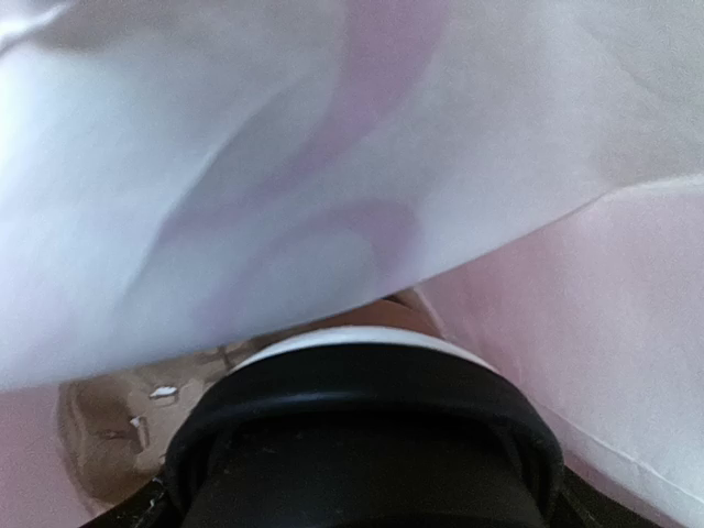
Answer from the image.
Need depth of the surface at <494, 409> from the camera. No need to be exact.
6 centimetres
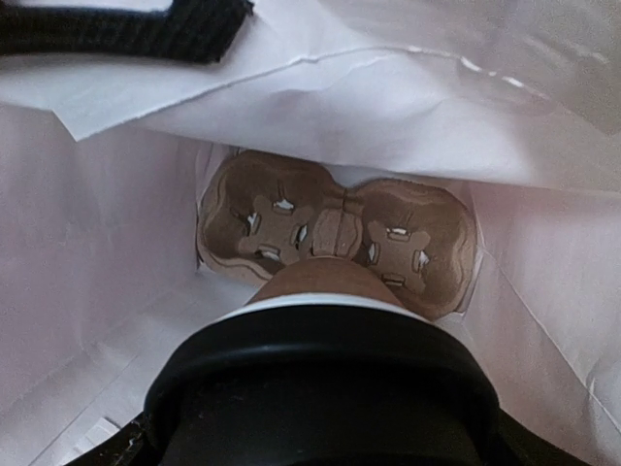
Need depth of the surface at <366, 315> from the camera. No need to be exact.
6 centimetres
